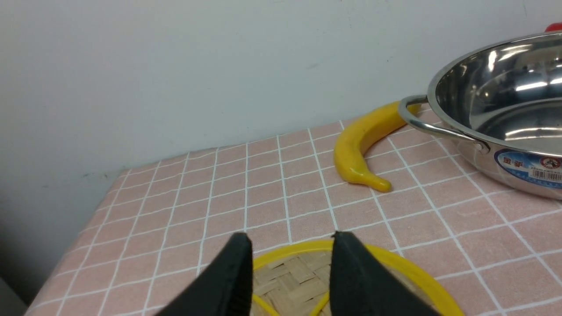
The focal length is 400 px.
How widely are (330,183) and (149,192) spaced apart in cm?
25.2

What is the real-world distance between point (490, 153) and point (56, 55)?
522 millimetres

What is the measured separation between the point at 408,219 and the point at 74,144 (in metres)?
0.49

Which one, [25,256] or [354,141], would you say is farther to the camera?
[25,256]

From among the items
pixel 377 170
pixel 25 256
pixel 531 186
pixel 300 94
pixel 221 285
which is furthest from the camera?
pixel 25 256

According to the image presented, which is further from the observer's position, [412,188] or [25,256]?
[25,256]

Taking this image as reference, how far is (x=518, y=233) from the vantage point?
1.069 ft

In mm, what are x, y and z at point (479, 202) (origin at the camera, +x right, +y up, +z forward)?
(181, -37, 367)

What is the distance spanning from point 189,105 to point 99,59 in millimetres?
128

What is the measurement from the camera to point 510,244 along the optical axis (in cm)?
31.9

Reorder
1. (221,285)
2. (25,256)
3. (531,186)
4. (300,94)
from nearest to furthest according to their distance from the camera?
(221,285), (531,186), (300,94), (25,256)

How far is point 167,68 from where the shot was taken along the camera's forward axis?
0.54 metres

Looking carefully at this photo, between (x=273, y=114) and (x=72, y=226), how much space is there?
1.307ft

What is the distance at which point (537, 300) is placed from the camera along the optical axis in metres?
0.27

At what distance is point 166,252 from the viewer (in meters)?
0.42

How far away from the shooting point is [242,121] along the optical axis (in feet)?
1.94

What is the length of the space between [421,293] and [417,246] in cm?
5.9

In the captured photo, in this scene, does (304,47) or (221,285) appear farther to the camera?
(304,47)

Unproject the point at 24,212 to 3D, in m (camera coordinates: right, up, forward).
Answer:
(-0.425, -0.081, 0.653)

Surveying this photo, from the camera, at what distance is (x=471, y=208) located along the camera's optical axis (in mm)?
363

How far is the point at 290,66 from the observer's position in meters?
0.55

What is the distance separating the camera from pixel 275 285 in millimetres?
324

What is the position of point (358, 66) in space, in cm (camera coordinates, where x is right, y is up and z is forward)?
(10.5, 13.4, 55.1)
